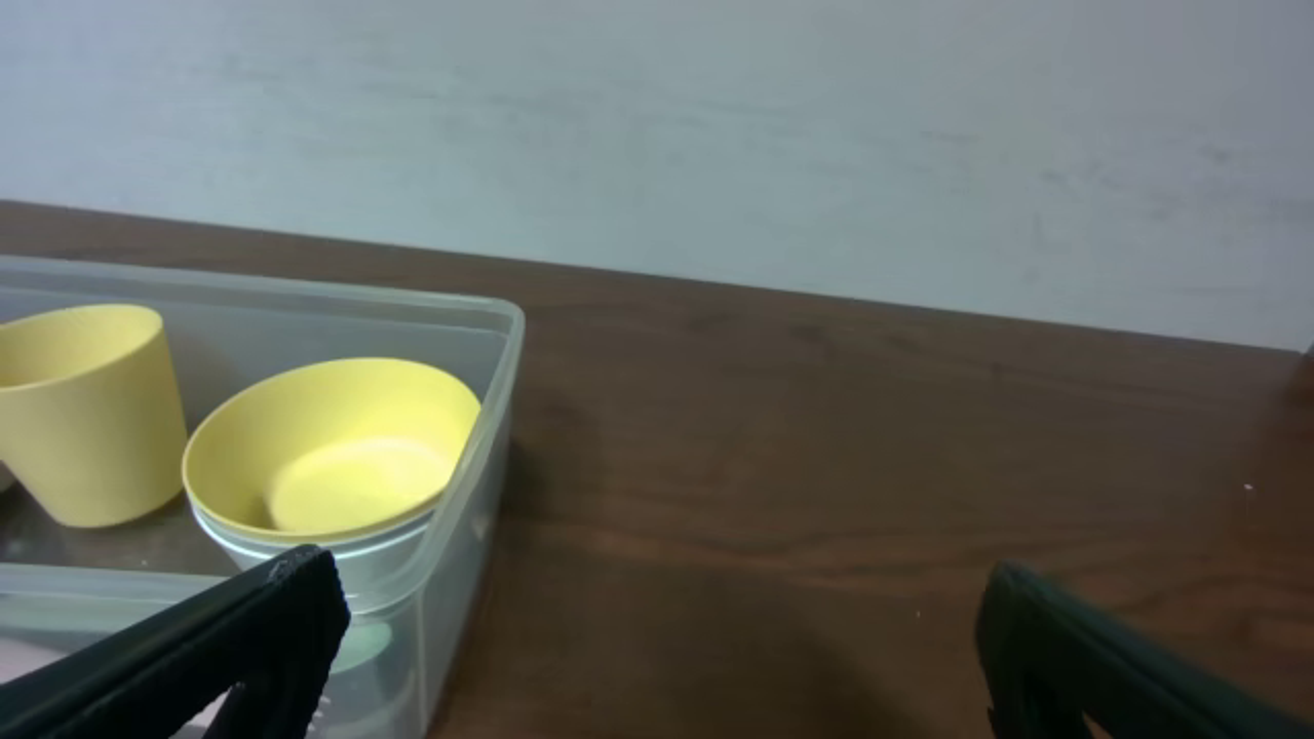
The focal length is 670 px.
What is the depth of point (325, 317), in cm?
33.1
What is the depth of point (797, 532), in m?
0.350
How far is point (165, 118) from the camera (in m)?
0.577
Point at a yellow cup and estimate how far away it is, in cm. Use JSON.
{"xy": [93, 432], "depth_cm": 28.0}
